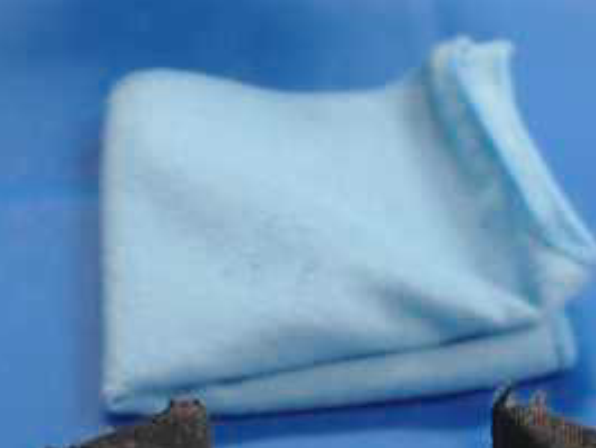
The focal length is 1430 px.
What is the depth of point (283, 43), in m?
0.543
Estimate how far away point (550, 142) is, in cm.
49.9
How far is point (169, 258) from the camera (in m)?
0.442
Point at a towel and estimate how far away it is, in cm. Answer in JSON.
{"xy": [317, 249], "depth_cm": 44.5}
